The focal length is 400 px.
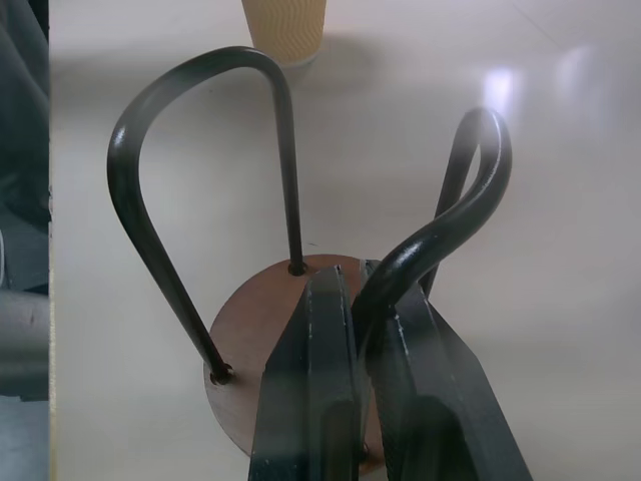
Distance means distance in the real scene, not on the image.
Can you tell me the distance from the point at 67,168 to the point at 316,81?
0.18 m

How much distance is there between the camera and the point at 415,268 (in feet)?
0.21

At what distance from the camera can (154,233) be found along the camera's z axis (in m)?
0.08

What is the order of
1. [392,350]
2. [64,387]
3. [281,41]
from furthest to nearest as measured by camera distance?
[281,41], [64,387], [392,350]

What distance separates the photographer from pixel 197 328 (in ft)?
0.40

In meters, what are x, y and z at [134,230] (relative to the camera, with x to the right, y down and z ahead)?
(-0.036, -0.002, 0.079)

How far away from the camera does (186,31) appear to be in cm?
32.5

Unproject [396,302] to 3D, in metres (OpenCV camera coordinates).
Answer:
(0.014, 0.011, 0.068)

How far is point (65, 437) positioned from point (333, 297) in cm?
17.1

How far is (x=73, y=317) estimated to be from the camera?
20.2 cm

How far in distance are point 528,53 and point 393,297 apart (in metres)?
0.34

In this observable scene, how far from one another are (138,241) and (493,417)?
0.237 feet

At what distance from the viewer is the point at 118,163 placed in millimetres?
72

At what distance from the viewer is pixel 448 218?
6.6 cm

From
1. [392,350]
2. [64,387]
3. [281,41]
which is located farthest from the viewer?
[281,41]

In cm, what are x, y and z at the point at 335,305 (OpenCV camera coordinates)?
(0.4, 1.2, 7.3)

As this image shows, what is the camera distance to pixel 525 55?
0.31 meters

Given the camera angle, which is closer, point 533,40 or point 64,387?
point 64,387

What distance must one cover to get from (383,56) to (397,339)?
0.30 metres

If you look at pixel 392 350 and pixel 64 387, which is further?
pixel 64 387

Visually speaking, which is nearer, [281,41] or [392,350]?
[392,350]

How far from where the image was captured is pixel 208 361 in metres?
0.14

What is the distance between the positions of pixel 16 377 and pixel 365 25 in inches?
17.18
